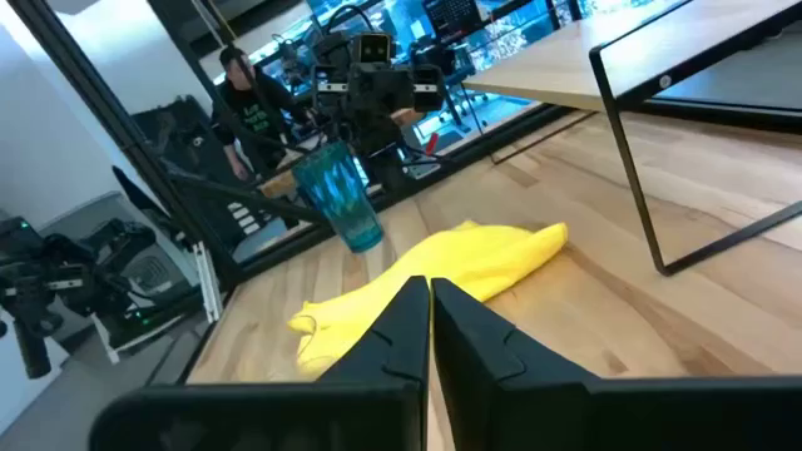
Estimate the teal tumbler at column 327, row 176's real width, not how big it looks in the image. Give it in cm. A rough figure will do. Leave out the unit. 7
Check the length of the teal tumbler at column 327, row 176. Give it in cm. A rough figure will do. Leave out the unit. 16
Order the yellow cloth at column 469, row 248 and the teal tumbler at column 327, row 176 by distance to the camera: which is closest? yellow cloth
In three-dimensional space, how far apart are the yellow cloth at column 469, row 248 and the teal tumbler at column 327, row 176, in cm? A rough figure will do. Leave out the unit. 23
